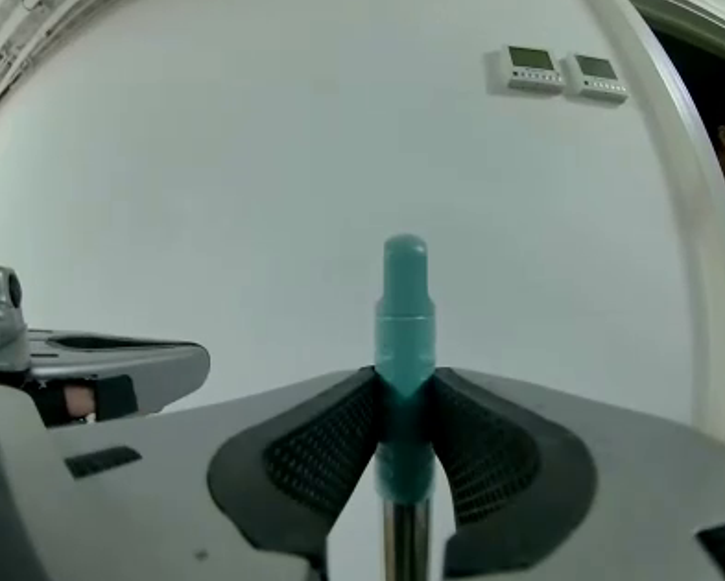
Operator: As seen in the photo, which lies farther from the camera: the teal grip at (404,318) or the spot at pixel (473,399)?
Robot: The teal grip at (404,318) lies farther out.
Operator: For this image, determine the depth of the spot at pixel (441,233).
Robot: Roughly 27.6 cm.
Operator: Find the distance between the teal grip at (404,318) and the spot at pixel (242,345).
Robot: Just about 25.4 cm.
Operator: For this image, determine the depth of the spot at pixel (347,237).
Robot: About 29.4 cm from the camera.
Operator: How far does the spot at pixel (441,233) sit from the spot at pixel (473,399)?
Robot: Straight line: 22.2 cm.
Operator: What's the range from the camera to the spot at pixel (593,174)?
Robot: 24.5 cm, roughly.
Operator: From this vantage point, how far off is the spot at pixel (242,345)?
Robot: I'd estimate 30.5 cm.
